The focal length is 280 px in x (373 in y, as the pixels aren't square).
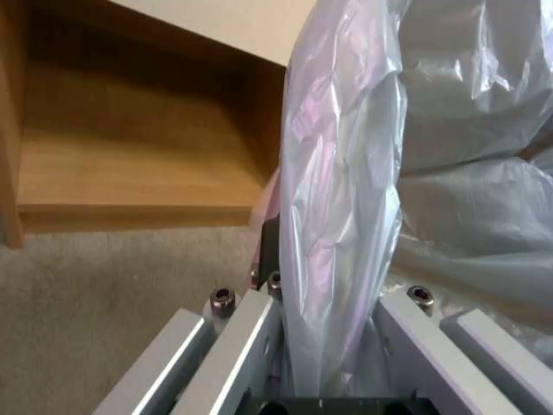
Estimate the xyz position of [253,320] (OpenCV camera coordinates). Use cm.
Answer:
(-0.7, 2.5, 8.5)

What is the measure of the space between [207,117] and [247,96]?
4.67 inches

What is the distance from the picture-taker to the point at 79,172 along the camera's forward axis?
37.5 centimetres

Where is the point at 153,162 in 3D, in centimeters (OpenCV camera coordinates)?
(-19.4, -5.4, 44.4)

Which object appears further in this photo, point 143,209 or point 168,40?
point 168,40

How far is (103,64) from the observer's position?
1.587ft

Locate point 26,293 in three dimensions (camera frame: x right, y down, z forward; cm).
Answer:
(-30.9, 8.0, 34.5)

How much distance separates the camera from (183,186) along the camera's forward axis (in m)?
0.451

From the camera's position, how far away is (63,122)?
395mm

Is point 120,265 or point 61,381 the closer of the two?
point 61,381

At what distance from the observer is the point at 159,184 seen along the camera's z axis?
431mm

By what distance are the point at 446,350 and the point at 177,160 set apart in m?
0.459

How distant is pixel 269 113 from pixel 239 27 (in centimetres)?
29.6

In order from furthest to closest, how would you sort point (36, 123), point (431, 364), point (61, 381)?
point (36, 123) → point (61, 381) → point (431, 364)

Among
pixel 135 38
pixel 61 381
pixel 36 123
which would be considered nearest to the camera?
pixel 61 381

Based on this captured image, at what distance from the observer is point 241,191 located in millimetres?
510

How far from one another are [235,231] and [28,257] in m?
0.306

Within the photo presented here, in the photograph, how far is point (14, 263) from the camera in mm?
353

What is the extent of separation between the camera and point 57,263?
37.5cm

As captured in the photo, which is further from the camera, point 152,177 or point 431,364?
point 152,177

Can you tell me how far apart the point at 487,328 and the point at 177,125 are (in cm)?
50.8

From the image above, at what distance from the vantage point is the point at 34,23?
0.448 meters

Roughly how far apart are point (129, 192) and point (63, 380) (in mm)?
187
